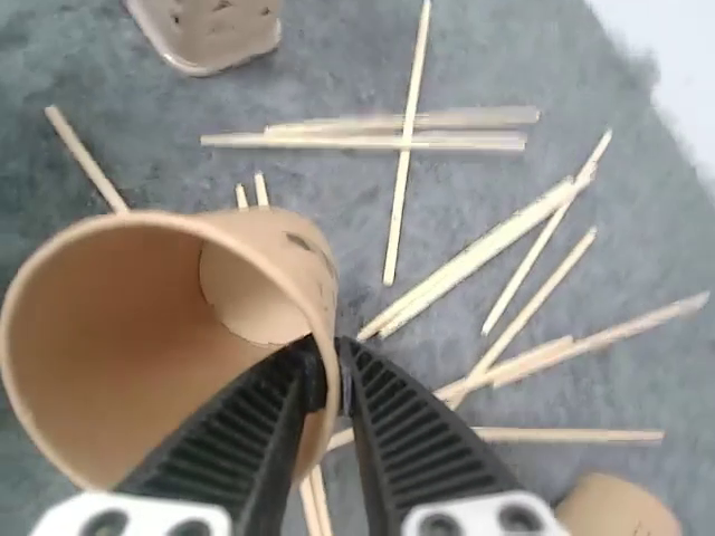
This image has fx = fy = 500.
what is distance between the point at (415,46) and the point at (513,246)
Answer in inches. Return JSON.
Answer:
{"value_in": 6.0}
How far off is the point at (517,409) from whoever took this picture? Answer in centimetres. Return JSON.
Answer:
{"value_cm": 29.6}
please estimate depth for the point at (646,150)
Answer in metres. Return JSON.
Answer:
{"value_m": 0.395}
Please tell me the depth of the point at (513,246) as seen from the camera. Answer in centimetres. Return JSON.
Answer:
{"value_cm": 32.6}
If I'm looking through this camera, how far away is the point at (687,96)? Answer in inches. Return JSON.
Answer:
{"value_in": 15.1}
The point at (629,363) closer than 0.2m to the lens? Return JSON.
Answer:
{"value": false}
